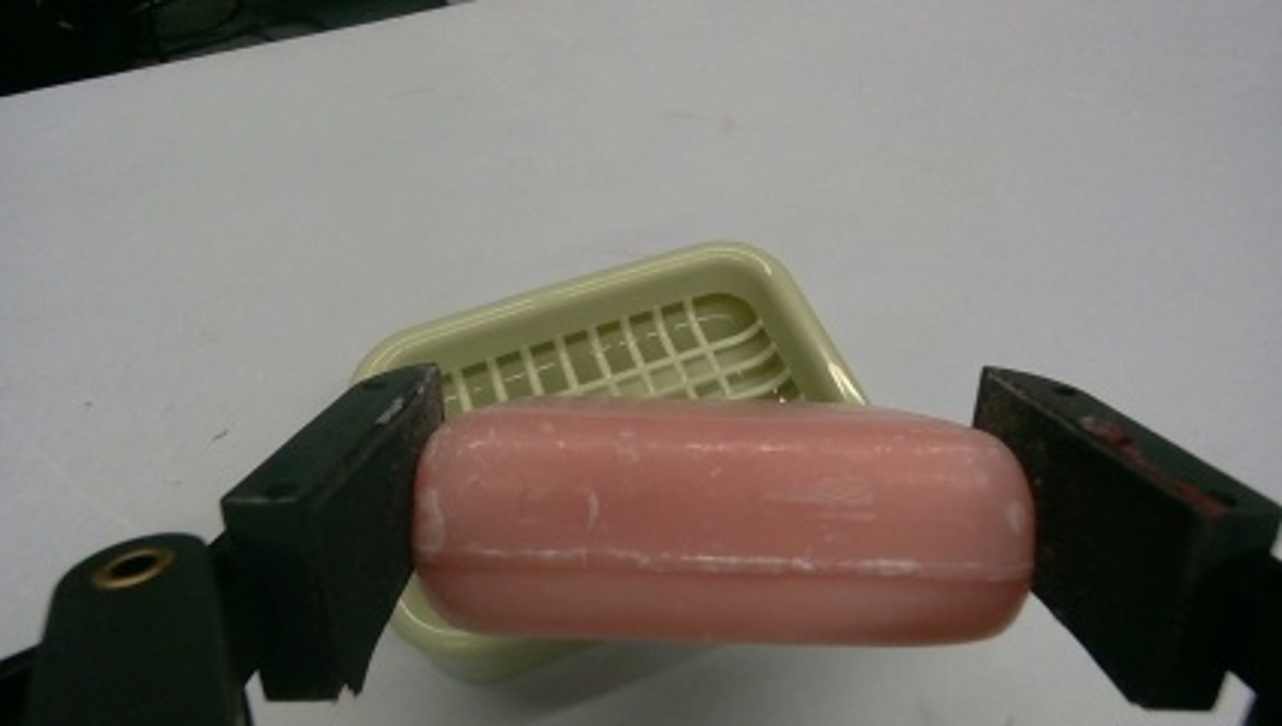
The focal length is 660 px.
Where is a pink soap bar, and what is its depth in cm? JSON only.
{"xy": [639, 521], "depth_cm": 7.4}
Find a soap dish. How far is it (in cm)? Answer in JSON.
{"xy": [687, 325], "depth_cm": 19.0}
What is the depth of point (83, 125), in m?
0.26
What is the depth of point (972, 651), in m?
0.16
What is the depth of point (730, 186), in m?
0.25
